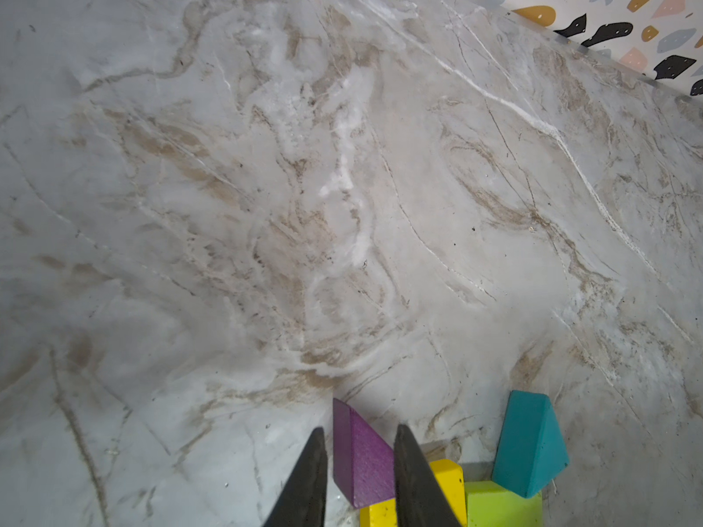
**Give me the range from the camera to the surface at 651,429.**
Depth: 25.4cm.

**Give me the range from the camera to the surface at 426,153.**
Depth: 22.9cm.

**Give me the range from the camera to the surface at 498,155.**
Depth: 25.7cm.

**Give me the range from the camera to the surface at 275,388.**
Depth: 15.7cm.

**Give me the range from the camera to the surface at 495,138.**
Depth: 26.0cm.

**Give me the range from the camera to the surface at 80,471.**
Depth: 12.5cm.

